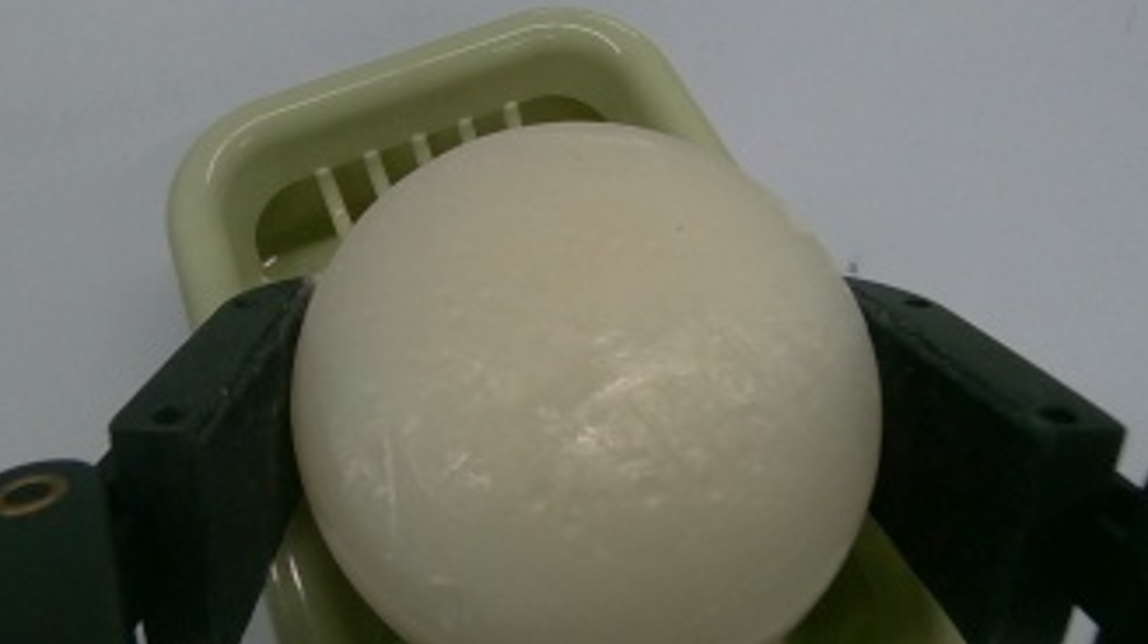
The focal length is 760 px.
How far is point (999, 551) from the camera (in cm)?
7.0
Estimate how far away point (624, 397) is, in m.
0.071
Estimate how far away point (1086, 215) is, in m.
0.149
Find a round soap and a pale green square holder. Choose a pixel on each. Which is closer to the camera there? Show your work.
Round soap: pixel (589, 400), depth ≈ 7.1 cm
Pale green square holder: pixel (306, 152), depth ≈ 12.6 cm
Comparison: 7.1 < 12.6
Closer: round soap
